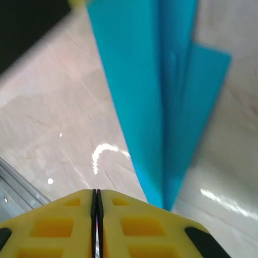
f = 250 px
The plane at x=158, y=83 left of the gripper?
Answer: no
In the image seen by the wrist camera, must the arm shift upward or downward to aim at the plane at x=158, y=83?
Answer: up
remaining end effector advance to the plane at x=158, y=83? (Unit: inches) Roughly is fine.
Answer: 1
